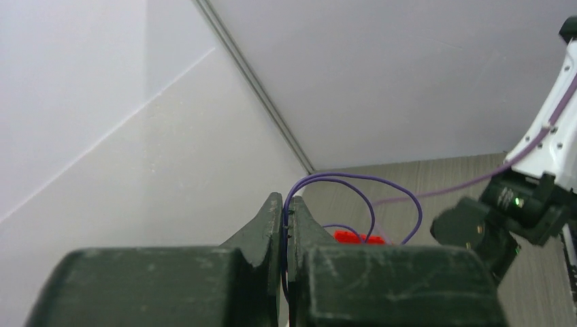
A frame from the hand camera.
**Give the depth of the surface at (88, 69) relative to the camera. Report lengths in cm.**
61.9 cm.

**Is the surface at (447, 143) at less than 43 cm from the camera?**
Nope.

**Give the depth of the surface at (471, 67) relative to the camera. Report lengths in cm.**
70.2 cm.

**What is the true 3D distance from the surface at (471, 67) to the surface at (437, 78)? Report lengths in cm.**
7.7 cm.

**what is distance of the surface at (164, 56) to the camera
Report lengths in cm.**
75.9 cm.

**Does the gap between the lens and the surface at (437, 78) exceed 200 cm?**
Nope.

